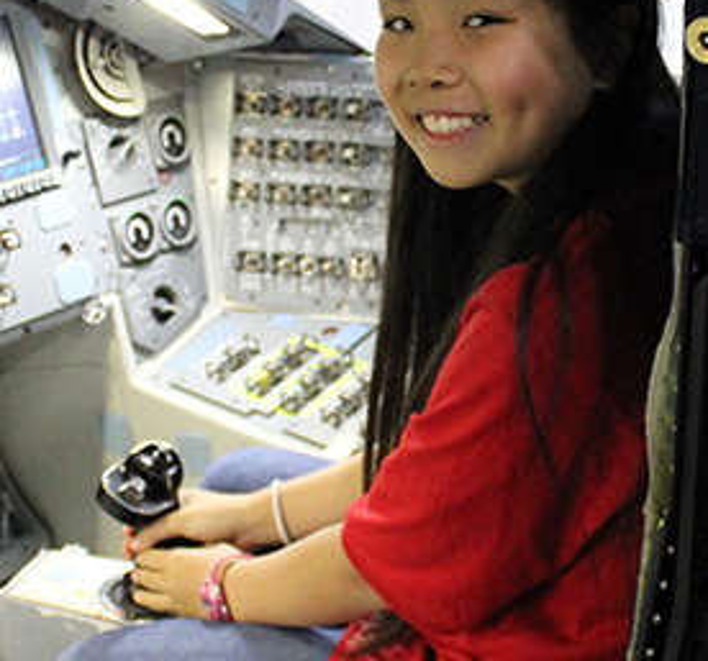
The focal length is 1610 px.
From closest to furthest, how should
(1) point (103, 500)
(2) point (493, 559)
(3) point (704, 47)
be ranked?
(3) point (704, 47), (2) point (493, 559), (1) point (103, 500)

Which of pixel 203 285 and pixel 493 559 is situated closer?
pixel 493 559

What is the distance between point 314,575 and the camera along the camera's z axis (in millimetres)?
2034

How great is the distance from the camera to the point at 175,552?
2228 millimetres

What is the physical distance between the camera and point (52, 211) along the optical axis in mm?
3762

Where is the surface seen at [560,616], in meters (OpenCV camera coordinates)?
(0.22, 0.31, 1.73)

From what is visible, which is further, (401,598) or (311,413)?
(311,413)

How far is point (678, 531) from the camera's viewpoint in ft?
4.84

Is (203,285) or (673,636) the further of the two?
(203,285)

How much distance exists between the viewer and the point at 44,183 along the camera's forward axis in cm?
375

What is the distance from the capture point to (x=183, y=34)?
3842 millimetres

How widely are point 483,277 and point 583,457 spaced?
239mm

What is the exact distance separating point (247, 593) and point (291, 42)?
7.10ft

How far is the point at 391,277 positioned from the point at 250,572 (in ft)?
1.39

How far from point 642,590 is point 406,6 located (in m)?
0.71

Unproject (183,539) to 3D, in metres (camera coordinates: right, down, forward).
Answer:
(-0.24, 0.30, 2.36)

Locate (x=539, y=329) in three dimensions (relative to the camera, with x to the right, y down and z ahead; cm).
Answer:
(19, 0, 164)

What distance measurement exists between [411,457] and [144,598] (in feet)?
2.23

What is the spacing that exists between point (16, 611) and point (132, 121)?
4.60 ft

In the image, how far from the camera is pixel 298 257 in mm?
4064

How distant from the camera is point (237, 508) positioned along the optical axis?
2.39 m

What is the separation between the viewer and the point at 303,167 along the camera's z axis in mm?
4034

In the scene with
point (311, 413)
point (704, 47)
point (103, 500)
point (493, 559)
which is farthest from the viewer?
point (311, 413)
